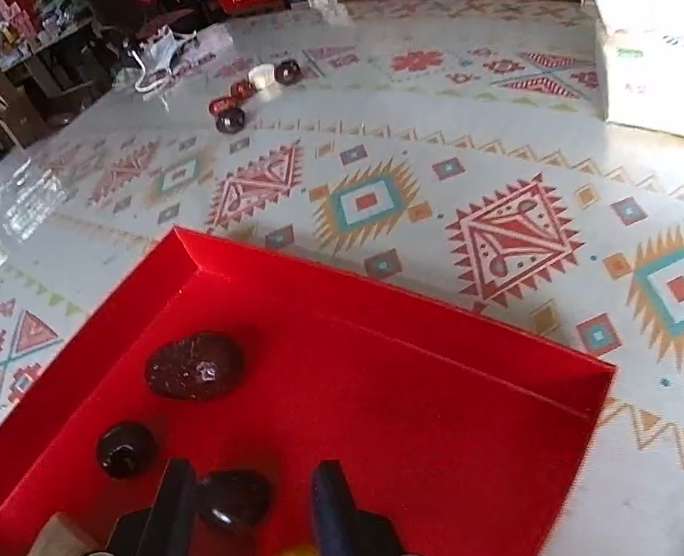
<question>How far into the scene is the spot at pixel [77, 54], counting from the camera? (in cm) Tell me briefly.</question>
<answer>Roughly 318.5 cm from the viewpoint.</answer>
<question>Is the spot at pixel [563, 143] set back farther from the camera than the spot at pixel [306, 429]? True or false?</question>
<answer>True.</answer>
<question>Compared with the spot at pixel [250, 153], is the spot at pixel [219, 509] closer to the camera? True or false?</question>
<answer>True.</answer>
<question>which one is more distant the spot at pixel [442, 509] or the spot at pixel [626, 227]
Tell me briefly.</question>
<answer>the spot at pixel [626, 227]</answer>
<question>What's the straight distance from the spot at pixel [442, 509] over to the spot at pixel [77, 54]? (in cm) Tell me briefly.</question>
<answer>Estimated: 415.1 cm.</answer>
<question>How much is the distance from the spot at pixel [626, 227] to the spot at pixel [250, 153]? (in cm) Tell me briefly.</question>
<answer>About 27.9 cm apart.</answer>
